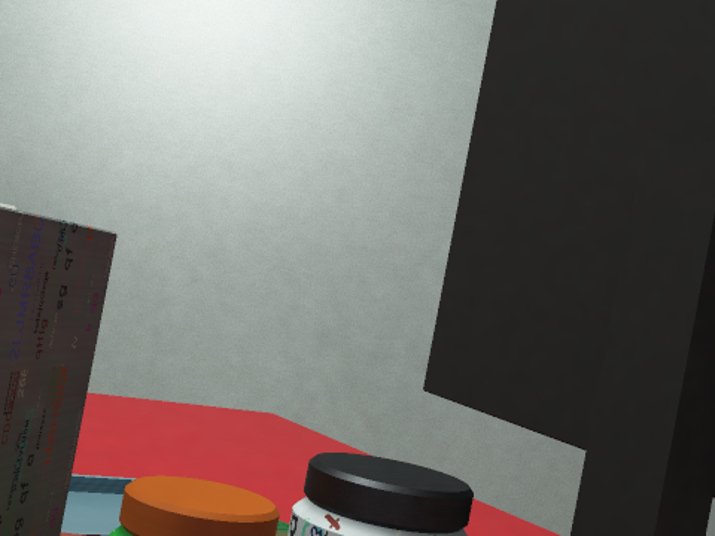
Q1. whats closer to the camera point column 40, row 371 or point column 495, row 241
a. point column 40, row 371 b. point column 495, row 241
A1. a.

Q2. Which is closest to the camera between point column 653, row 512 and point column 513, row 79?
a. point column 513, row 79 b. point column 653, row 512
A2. b.

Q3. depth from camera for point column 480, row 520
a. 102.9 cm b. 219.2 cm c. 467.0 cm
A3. a.

